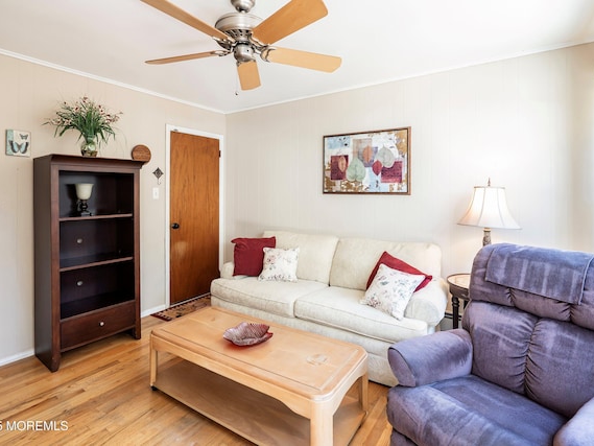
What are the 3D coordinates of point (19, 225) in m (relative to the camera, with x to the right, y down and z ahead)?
(-2.24, 0.02, 2.67)

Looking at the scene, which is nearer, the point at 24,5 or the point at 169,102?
the point at 24,5

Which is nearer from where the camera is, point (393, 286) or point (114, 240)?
point (393, 286)

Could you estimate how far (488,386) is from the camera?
1.56 metres

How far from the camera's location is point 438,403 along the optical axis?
1.38 metres

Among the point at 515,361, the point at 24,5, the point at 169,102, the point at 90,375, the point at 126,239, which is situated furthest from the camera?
the point at 169,102

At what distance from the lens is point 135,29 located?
218 centimetres

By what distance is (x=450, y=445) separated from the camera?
48.3 inches

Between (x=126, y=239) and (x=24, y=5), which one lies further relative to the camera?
(x=126, y=239)

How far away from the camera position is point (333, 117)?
350 cm

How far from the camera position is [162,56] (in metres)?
2.62

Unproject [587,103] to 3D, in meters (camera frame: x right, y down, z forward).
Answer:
(2.07, -0.85, 2.35)

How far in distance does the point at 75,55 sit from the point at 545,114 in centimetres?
366

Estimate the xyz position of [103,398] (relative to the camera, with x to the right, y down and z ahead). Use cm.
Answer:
(-126, 115, 217)

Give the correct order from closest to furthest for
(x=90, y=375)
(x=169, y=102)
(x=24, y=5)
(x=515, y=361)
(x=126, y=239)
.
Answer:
(x=515, y=361)
(x=24, y=5)
(x=90, y=375)
(x=126, y=239)
(x=169, y=102)

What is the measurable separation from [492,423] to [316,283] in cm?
201

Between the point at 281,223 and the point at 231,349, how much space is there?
2.14 metres

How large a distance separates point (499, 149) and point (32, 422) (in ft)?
12.2

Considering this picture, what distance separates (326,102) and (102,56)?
2068 millimetres

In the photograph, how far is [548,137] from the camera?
8.12 ft

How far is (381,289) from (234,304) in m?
1.43

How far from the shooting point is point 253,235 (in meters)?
4.21

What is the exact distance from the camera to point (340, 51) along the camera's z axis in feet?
8.26
